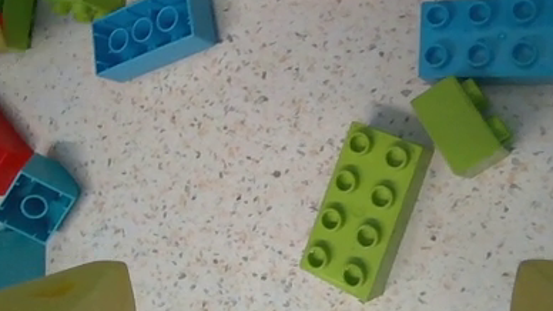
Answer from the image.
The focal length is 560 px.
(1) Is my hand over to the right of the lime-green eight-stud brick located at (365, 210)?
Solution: nope
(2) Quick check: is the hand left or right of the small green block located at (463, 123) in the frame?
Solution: left
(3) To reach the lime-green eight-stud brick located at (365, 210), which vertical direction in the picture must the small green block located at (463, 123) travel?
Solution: down
